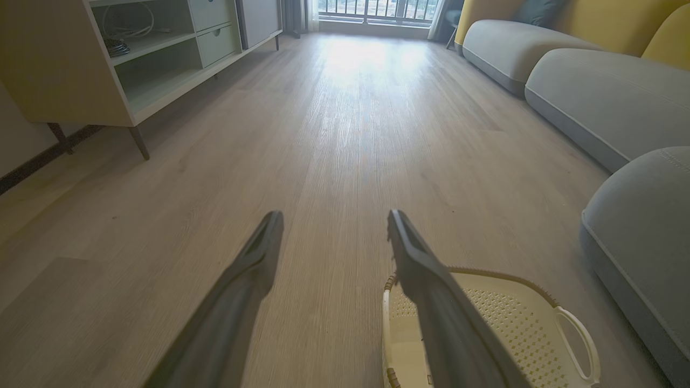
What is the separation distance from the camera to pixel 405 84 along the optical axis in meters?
1.803

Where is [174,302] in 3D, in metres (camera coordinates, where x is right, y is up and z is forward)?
(-0.363, -0.251, 0.566)

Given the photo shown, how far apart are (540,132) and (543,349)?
1217mm

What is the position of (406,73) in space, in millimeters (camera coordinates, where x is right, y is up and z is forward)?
(493, 863, 1990)

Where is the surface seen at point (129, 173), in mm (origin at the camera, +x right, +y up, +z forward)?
(-746, 49, 915)

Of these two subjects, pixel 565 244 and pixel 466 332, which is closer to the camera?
pixel 466 332

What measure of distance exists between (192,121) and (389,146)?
91.8 centimetres

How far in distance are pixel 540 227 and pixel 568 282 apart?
0.192 m

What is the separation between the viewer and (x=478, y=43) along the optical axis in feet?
6.926

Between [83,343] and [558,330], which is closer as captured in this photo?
[558,330]

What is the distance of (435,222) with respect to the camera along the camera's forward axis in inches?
30.90

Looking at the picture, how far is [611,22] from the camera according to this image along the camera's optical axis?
4.894ft

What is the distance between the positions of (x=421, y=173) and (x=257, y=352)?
2.479 ft

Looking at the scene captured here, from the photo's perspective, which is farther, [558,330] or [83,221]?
[83,221]

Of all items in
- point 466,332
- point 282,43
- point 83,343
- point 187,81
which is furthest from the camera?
point 282,43

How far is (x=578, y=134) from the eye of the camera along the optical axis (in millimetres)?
1154

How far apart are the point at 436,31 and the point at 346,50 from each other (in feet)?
4.391

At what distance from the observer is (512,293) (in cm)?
47.3

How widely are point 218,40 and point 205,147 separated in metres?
0.673

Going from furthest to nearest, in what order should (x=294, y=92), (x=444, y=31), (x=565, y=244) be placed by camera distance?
(x=444, y=31) → (x=294, y=92) → (x=565, y=244)

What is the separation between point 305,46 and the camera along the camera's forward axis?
2587 millimetres

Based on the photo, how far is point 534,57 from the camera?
1.507 m

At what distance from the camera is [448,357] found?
0.199ft
